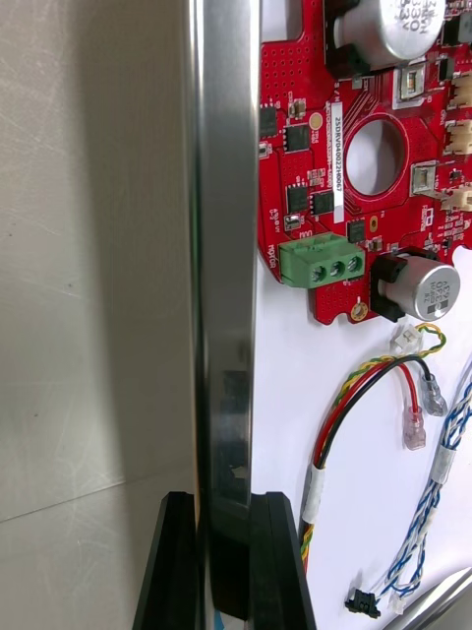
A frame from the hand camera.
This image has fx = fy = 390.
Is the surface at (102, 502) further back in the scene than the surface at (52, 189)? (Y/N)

Y

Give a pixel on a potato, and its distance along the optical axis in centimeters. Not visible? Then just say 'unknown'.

unknown

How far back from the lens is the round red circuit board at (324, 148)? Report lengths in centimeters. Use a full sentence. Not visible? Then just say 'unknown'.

From the lens, the round red circuit board at (324, 148) is about 11.9 centimeters away.

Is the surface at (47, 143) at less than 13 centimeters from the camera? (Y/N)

Y

